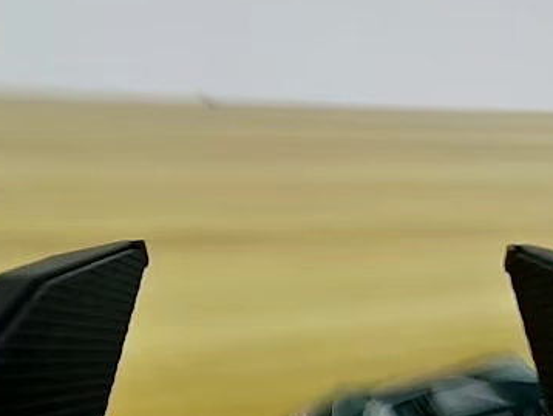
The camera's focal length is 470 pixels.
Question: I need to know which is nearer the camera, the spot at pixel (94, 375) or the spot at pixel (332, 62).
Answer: The spot at pixel (94, 375).

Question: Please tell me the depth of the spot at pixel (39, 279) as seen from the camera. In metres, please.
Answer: Roughly 0.070 m.

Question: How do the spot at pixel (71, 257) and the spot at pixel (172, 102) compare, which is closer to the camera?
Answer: The spot at pixel (71, 257).

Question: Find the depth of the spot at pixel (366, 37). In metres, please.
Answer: Roughly 0.672 m.

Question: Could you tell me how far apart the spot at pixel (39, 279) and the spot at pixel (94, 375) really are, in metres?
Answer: Roughly 0.022 m.

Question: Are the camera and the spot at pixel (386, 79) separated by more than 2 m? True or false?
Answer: False.

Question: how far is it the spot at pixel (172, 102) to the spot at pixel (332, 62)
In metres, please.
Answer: Roughly 0.237 m.

